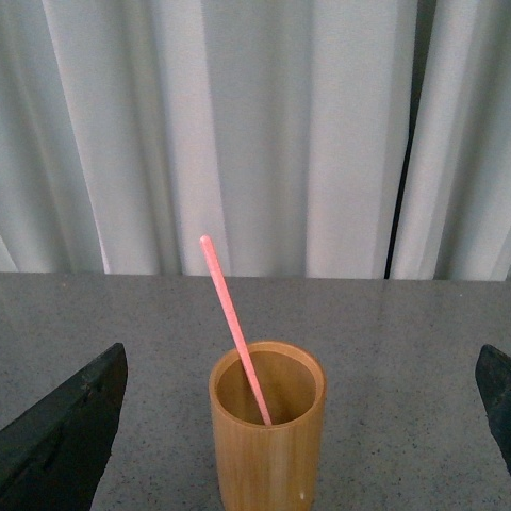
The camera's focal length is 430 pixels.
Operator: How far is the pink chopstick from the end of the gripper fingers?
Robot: 20.6 cm.
